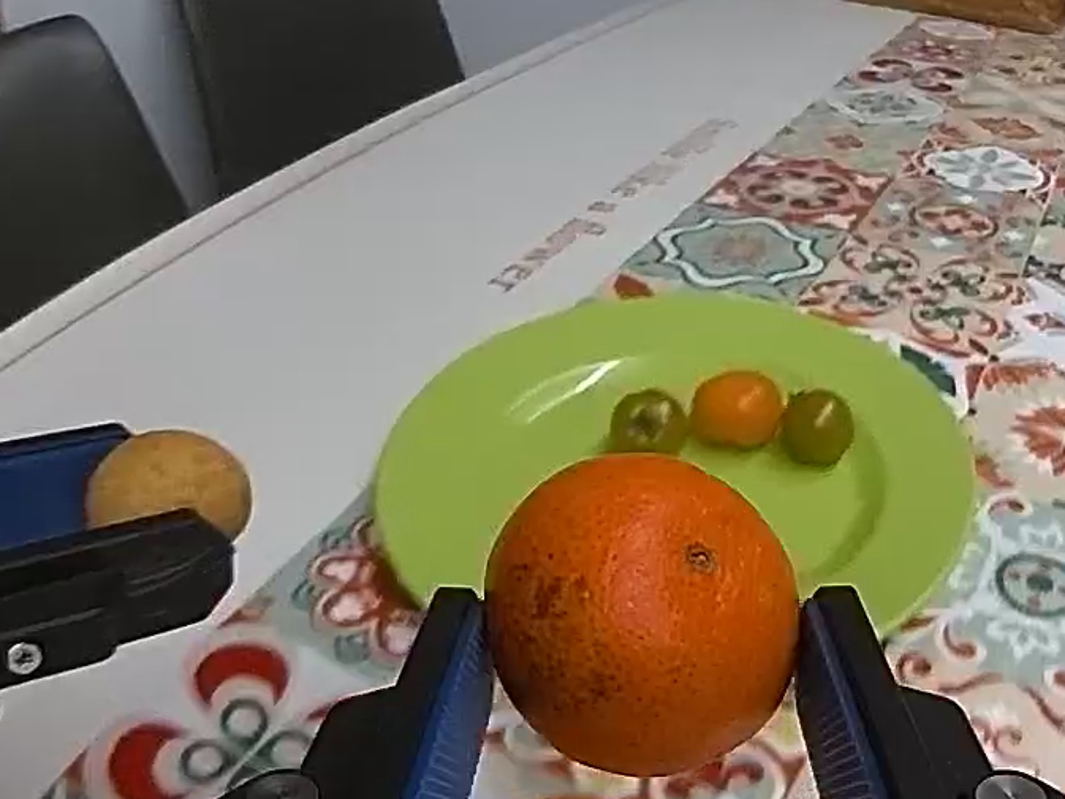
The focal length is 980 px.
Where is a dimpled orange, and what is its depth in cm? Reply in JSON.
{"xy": [643, 633], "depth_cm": 10.2}
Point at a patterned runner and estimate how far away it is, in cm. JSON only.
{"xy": [964, 208], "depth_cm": 57.2}
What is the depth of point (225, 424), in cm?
41.3
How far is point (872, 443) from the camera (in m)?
0.369
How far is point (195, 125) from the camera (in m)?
1.091
